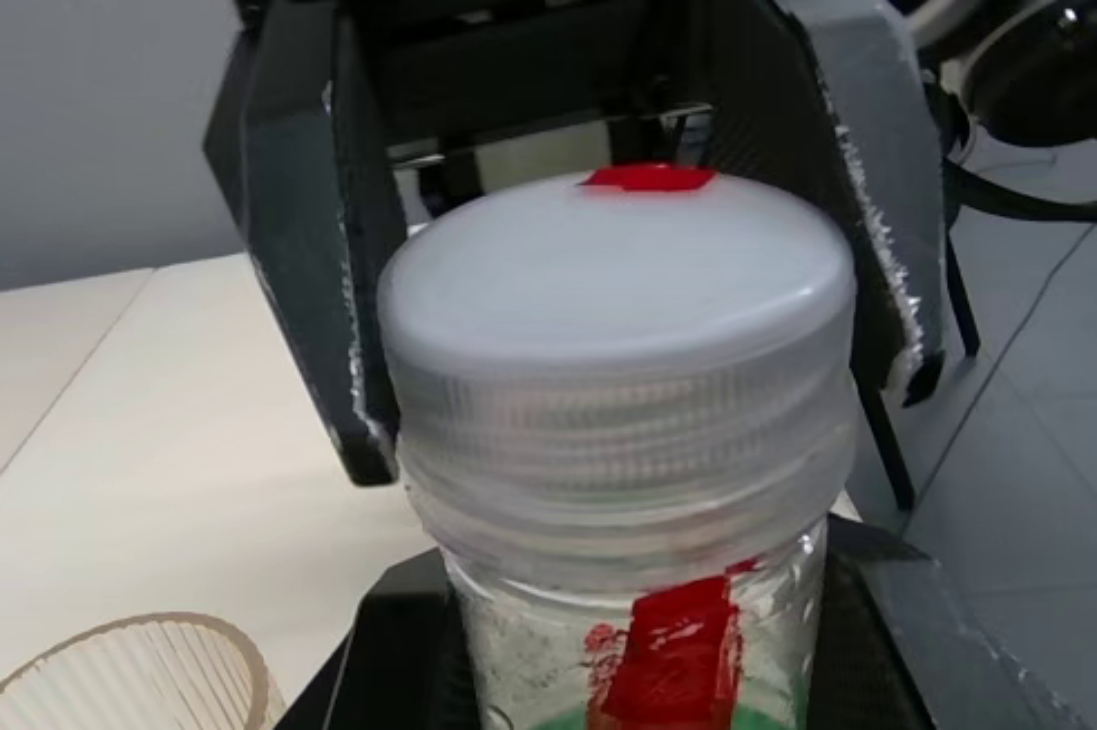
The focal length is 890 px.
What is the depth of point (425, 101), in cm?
11.8
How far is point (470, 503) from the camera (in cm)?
6.3
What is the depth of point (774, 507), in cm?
6.2
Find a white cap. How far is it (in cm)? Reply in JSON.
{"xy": [617, 340], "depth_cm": 5.5}
